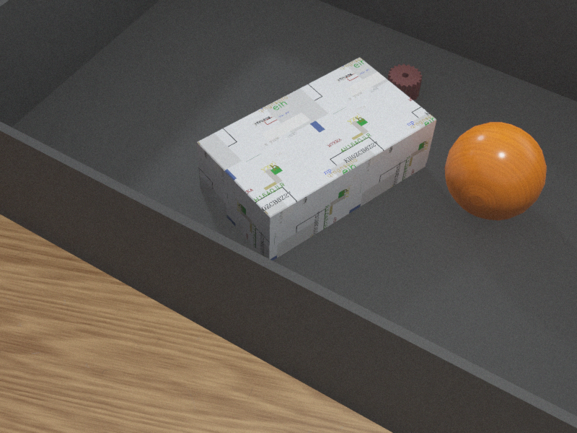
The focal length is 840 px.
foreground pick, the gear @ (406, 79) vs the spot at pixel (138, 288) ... the spot at pixel (138, 288)
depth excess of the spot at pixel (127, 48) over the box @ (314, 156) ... 165 millimeters
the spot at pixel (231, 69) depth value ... 814 millimeters
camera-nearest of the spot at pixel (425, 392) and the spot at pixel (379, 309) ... the spot at pixel (425, 392)
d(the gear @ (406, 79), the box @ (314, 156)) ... 166 millimeters
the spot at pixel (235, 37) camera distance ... 845 millimeters
